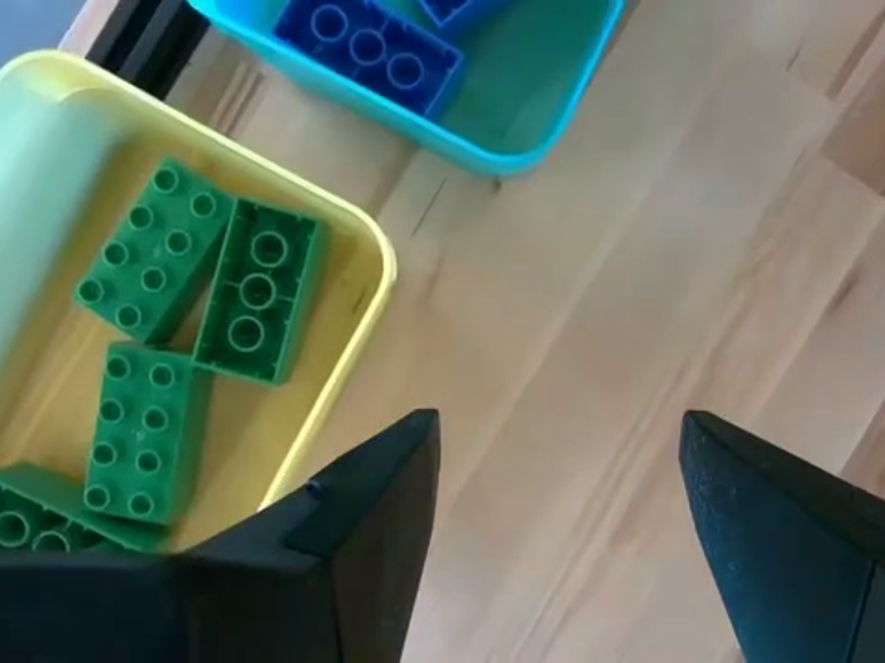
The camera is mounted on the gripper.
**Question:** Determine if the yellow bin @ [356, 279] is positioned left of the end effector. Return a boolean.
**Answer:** True

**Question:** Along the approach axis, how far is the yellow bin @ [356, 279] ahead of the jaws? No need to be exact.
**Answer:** The fingertips would draw even with the yellow bin @ [356, 279] after a forward move of 5 in.

